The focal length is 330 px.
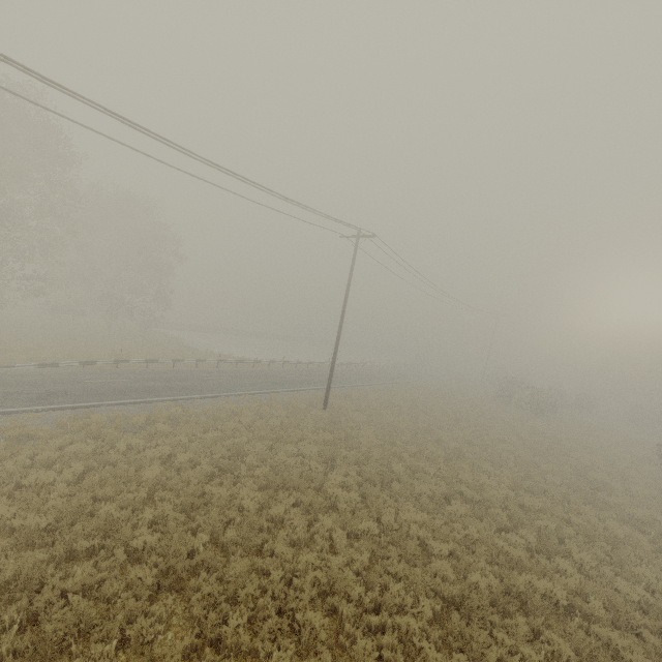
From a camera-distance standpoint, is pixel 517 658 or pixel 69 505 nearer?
pixel 517 658

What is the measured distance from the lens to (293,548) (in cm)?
905

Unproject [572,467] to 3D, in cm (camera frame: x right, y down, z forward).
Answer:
(1438, 810, 1970)

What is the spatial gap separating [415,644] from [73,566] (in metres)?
7.49

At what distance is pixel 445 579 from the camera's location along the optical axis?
28.1 feet

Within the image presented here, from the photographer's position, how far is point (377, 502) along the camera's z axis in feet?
38.0

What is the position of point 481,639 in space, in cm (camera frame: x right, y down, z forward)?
(300, 615, 660)

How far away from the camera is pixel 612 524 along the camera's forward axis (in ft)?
41.2

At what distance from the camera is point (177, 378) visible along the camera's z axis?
2300 centimetres

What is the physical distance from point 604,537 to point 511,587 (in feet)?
18.7

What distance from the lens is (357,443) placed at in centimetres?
1714

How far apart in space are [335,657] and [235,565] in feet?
9.03

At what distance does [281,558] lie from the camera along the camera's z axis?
28.3ft

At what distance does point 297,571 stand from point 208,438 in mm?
7412

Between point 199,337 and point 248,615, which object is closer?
point 248,615

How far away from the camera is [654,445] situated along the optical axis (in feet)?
101

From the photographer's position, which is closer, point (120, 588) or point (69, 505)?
point (120, 588)

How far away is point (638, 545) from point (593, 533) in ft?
5.65

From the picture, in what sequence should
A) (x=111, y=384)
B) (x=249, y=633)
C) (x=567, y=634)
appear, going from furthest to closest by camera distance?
1. (x=111, y=384)
2. (x=567, y=634)
3. (x=249, y=633)

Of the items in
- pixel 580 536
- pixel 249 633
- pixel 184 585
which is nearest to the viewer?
pixel 249 633
